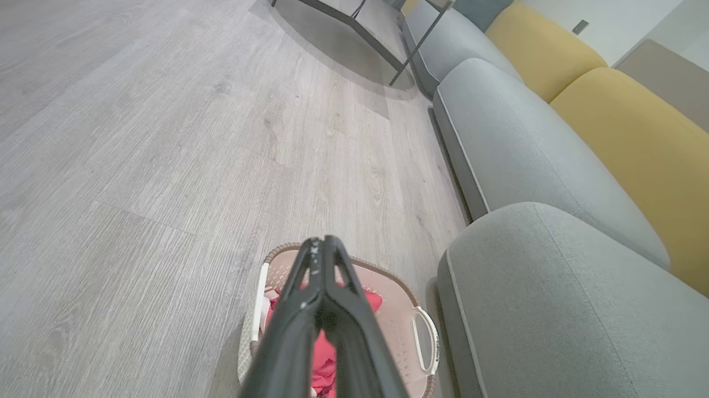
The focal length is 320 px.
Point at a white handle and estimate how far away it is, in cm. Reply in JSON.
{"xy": [430, 369], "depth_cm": 49.7}
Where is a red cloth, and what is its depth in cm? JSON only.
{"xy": [324, 376], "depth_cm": 50.4}
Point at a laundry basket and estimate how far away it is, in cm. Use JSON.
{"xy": [398, 313], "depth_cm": 58.8}
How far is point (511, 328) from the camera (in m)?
0.570
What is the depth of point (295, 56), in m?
1.387
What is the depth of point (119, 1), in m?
1.013
